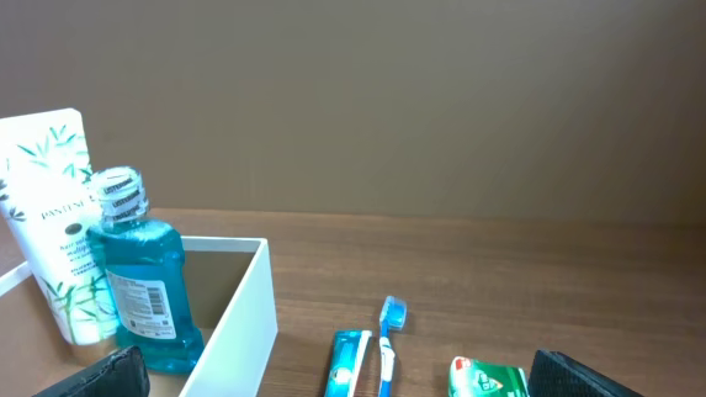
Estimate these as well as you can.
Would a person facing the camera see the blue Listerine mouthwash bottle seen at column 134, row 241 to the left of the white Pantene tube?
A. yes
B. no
A.
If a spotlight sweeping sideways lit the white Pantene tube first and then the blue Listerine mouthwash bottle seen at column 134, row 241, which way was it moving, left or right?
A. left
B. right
B.
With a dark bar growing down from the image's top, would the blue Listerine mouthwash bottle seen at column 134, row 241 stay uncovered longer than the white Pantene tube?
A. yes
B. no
A.
